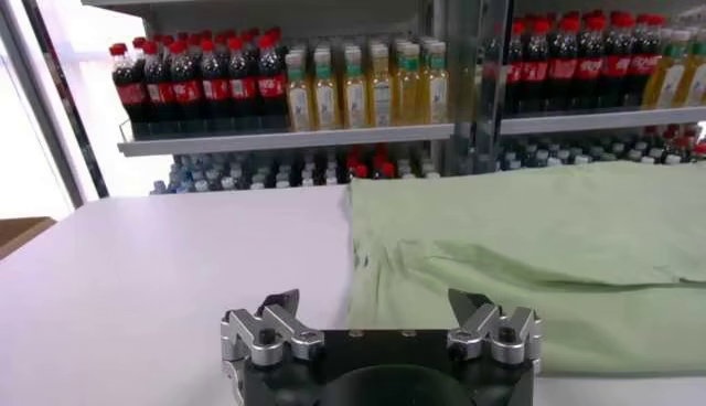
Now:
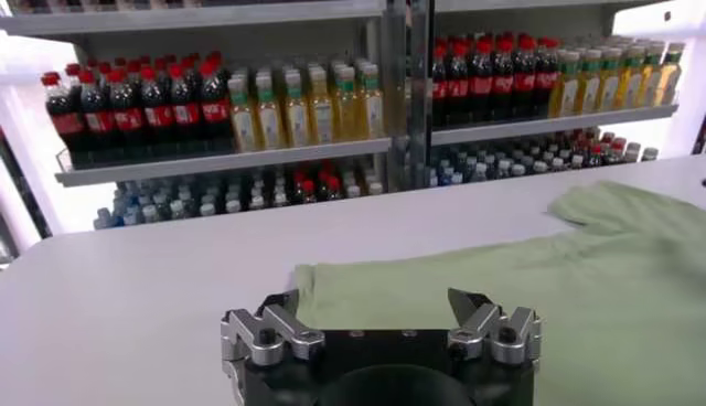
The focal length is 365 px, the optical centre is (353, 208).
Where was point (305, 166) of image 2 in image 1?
[359, 149]
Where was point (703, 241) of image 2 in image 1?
out of view
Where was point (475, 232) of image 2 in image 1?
[567, 227]
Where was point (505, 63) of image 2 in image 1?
[594, 43]
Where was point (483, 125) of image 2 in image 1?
[561, 114]
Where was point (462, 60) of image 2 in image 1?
[543, 38]
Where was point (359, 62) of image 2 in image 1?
[424, 40]
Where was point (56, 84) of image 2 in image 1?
[123, 55]
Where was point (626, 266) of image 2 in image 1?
out of view
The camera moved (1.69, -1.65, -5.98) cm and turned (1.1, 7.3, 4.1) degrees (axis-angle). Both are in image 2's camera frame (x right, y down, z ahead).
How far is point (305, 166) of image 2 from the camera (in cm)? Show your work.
In image 1: (359, 149)
Lens distortion: small
Without the rotation = (359, 149) rotated by (-1.1, -7.3, -4.1) degrees = (308, 157)
Parallax in y = 157 - 166 = -9 px, too small to triangulate
Depth by eye ≈ 117.5 cm
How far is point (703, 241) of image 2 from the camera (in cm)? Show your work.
In image 1: out of view, so can't triangulate
Depth by eye ≈ 39.8 cm
